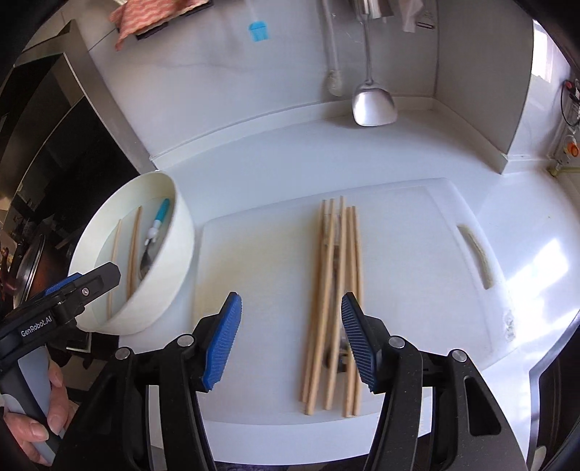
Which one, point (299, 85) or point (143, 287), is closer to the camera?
point (143, 287)

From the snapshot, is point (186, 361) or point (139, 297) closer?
point (186, 361)

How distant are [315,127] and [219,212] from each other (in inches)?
10.88

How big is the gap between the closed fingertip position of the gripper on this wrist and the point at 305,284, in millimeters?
114

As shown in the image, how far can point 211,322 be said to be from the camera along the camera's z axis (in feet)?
0.294

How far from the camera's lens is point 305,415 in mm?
172

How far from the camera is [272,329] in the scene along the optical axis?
22.3 cm

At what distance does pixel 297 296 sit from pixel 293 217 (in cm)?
10.9

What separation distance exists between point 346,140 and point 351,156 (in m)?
0.057

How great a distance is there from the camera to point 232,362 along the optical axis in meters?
0.212

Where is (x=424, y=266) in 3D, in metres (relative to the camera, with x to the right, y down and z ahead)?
(0.153, 0.022, 0.224)

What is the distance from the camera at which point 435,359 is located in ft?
0.218

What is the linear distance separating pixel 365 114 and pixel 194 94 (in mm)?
360

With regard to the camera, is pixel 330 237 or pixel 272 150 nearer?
pixel 330 237

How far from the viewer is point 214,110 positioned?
1.326 feet

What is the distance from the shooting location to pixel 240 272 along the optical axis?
267mm

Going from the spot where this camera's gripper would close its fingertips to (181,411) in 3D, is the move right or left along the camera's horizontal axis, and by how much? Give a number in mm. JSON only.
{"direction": "left", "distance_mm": 31}

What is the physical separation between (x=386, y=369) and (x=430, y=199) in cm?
28.4

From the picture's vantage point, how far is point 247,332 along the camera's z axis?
0.227m

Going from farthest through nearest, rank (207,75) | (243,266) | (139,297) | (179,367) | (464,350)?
(207,75) > (243,266) > (139,297) > (464,350) > (179,367)

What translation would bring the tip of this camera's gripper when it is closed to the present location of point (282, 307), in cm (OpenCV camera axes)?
(-1.1, 2.8, 10.5)

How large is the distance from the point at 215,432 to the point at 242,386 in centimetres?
7.4

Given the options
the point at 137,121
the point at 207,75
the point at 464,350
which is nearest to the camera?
the point at 464,350

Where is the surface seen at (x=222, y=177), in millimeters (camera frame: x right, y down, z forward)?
(-129, -132, 392)

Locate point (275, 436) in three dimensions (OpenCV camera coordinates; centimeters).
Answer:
(-1.6, 19.2, 16.5)

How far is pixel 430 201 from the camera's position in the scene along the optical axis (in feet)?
0.876

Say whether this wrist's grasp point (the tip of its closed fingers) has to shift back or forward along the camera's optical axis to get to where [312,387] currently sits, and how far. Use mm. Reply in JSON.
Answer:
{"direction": "forward", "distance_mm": 51}
